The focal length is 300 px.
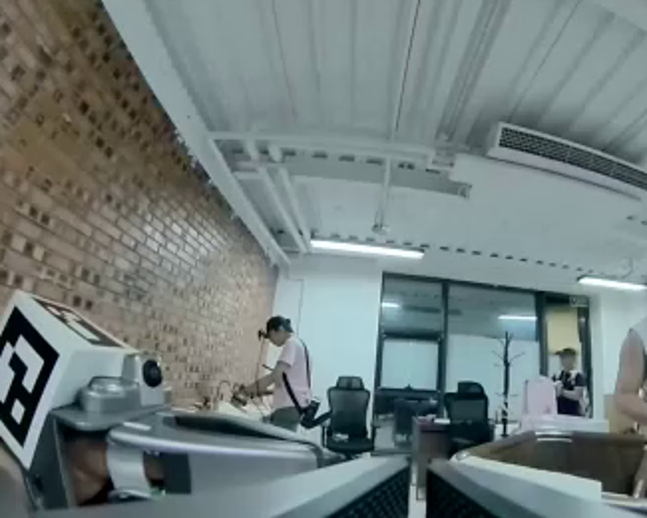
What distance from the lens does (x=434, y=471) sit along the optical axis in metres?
0.084

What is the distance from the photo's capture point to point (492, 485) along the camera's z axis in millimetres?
66

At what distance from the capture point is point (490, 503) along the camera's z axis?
0.192 feet

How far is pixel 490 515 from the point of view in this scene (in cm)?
5.5

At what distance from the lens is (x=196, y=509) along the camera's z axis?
0.064 metres

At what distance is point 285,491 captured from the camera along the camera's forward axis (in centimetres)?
7.5
